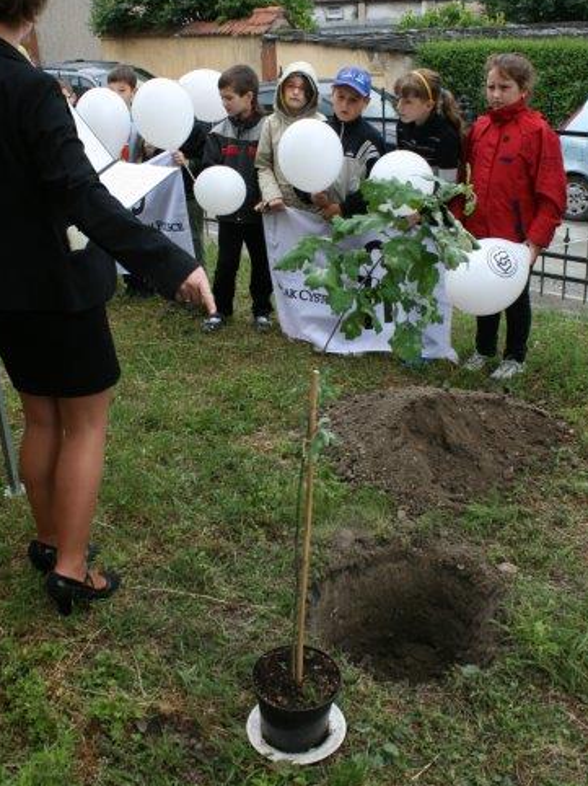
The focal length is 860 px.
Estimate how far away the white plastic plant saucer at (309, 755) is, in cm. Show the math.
Edge pixels: (245, 734), (346, 733)
True size ≈ 28.2 cm
Size in pixels = √((346 - 245)² + (734 - 733)²) = 101 px
Distance = focal length · true size / size in pixels = 860 · 28.2 / 101 = 240.1 cm
